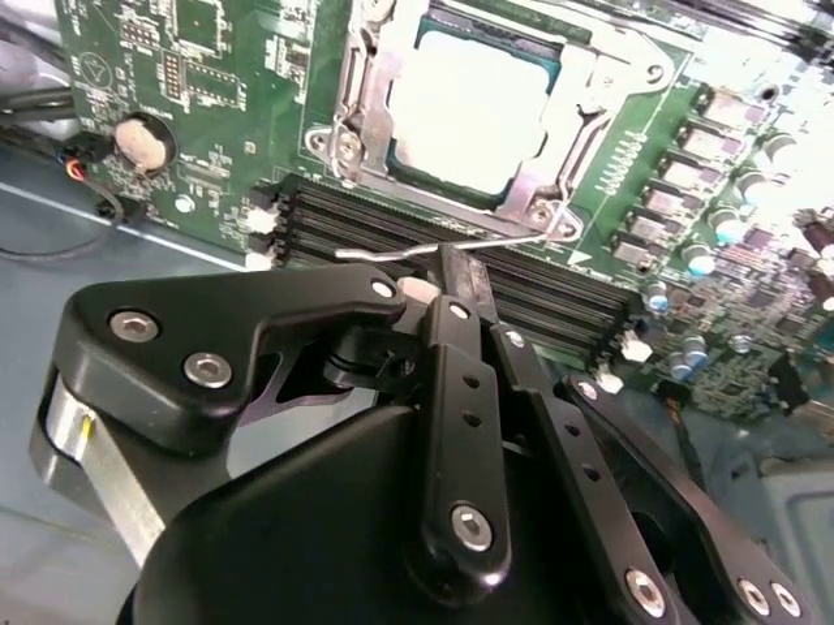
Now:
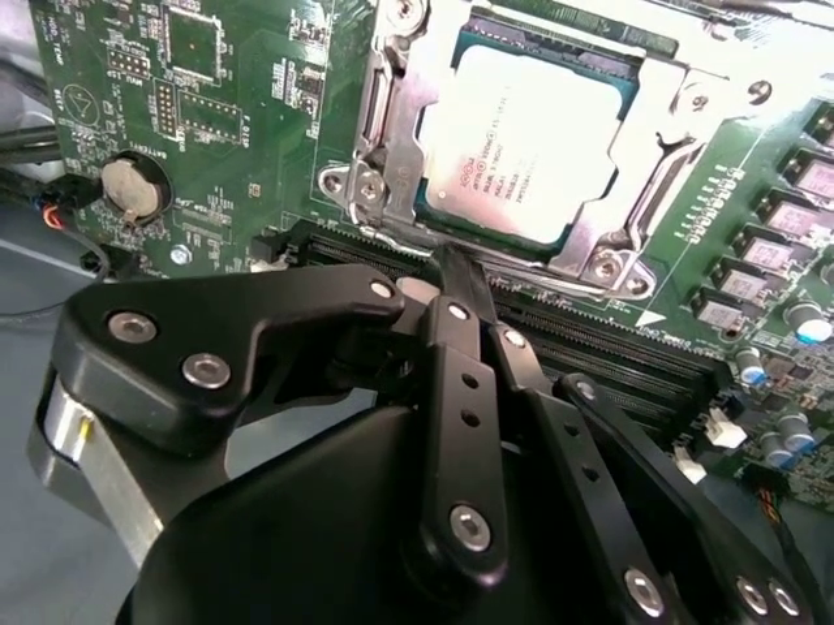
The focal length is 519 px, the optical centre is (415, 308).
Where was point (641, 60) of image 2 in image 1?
[563, 46]
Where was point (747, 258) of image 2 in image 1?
[649, 206]
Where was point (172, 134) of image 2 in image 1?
[178, 98]
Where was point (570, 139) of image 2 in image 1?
[509, 109]
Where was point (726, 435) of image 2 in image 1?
[636, 351]
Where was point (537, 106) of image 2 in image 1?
[482, 81]
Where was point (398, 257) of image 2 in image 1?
[373, 206]
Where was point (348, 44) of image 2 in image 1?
[329, 26]
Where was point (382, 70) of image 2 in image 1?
[358, 49]
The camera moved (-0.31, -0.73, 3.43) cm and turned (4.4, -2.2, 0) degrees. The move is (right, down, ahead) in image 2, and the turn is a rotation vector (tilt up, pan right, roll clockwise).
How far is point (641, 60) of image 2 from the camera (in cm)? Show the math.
Same point in image 1: (563, 46)
Lens distortion: small
With the camera's turn undone = (563, 46) rotated by (-4.4, 2.2, 0) degrees = (579, 92)
Parallax in x = 579 - 641 = -62 px
Pixels from centre = 579 - 415 = 164 px
Depth = (focal length * move right - pixels from centre * move ahead) / parallax = (519 * (-0.31) - 164 * 3.43) / (-62) = (-160.89 - 562.52) / (-62) = -723.41 / (-62) = 11.7 cm
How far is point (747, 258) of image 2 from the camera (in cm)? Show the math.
Same point in image 1: (649, 206)
Lens distortion: small
With the camera's turn undone = (649, 206) rotated by (-4.4, 2.2, 0) degrees = (670, 245)
Parallax in x = 670 - 747 = -77 px
Pixels from centre = 670 - 415 = 255 px
Depth = (focal length * move right - pixels from centre * move ahead) / parallax = (519 * (-0.31) - 255 * 3.43) / (-77) = (-160.89 - 874.65) / (-77) = -1035.54 / (-77) = 13.4 cm
